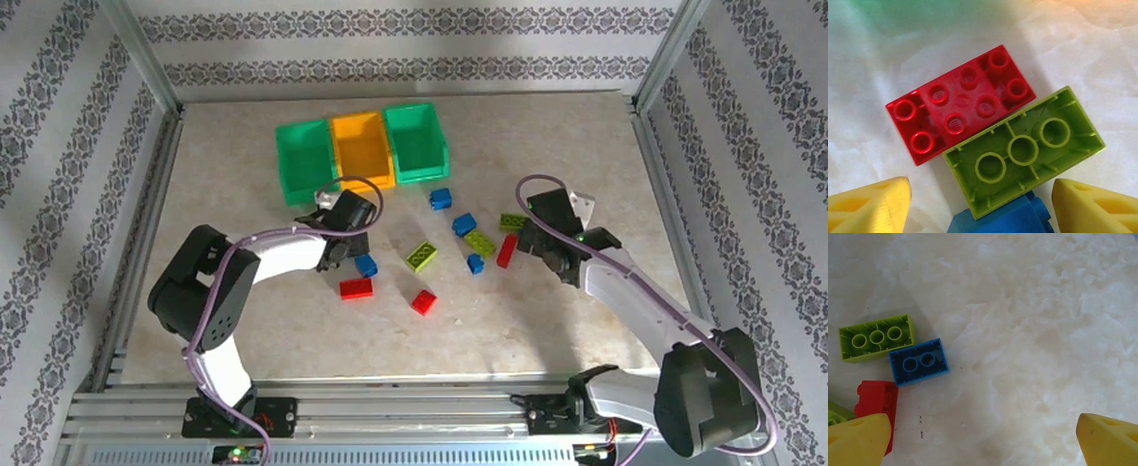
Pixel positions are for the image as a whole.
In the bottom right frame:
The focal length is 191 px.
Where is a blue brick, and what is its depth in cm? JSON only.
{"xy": [919, 361], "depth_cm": 17.5}
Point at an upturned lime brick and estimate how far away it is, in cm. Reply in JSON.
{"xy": [876, 337], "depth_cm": 17.9}
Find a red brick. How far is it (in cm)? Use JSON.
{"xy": [876, 400], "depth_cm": 15.4}
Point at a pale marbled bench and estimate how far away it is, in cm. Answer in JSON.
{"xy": [1031, 330], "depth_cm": 20.8}
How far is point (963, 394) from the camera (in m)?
0.190
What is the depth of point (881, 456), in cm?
8.7
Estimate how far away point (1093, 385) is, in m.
0.200
